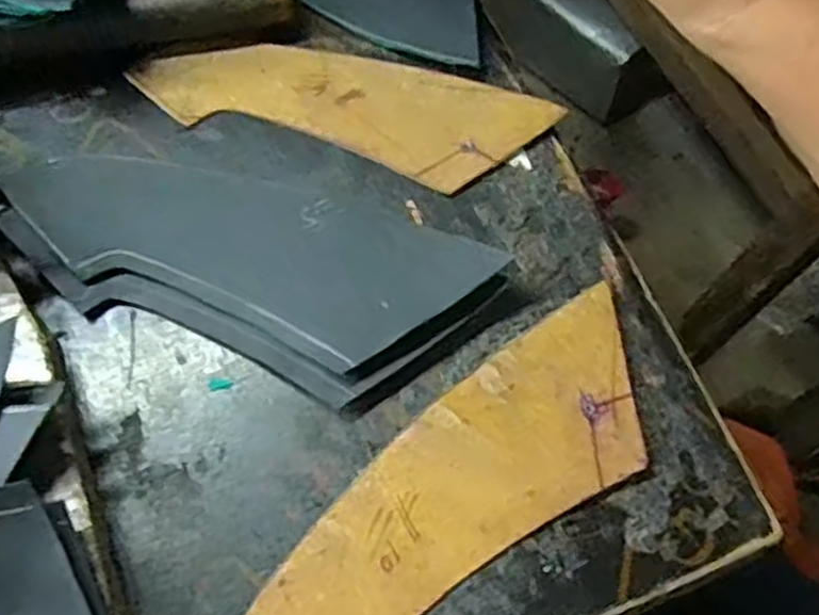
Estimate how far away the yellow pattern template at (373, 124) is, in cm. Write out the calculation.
Edges: (153, 60), (516, 155)
Physical size ≈ 16.7 cm
Size in pixels = √((516 − 153)² + (155 − 60)²) = 375 px
Focal length ≈ 800 px
Distance = focal length × physical size ÷ size in pixels = 800 × 16.7 ÷ 375 = 35.6 cm
